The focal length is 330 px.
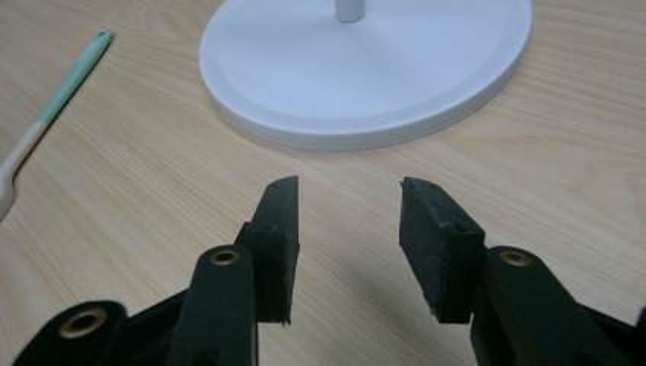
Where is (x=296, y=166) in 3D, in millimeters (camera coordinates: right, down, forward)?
(-13, -9, 170)

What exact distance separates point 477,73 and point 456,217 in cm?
12.1

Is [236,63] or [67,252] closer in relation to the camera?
[67,252]

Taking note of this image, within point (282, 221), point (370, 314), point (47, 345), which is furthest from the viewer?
point (370, 314)

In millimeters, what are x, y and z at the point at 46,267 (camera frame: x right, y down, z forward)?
(-137, 42, 163)

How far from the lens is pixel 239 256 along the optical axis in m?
0.068

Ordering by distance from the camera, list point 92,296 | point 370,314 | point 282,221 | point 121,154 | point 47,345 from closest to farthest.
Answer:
1. point 47,345
2. point 282,221
3. point 370,314
4. point 92,296
5. point 121,154

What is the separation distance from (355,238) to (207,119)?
0.392ft

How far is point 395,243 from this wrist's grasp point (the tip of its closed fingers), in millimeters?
39

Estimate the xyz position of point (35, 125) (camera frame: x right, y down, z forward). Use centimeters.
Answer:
(-19.2, -3.9, 22.0)

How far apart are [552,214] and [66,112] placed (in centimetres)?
29.8

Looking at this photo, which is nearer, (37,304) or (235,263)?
(235,263)

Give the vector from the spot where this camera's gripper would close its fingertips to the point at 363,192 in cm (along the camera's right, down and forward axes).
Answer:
(1.1, -0.4, 4.3)

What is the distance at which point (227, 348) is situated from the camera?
4.8cm

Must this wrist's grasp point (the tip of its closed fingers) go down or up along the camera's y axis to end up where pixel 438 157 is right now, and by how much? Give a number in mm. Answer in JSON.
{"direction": "up", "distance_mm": 21}

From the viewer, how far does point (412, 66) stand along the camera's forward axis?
0.179m

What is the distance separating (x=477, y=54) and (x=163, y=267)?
7.51 inches

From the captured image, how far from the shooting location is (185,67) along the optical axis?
23.5 cm

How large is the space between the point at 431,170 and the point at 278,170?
76mm

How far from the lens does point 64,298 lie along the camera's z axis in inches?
5.98

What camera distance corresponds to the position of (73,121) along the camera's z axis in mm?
224

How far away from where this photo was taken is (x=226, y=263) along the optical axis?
0.218 ft

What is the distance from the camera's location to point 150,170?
0.186 metres

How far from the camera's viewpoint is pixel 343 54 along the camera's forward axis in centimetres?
19.6

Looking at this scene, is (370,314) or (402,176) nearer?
(370,314)

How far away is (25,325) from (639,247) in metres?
0.256

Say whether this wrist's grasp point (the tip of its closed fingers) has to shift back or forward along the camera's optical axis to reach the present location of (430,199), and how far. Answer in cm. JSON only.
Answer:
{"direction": "back", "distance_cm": 2.9}
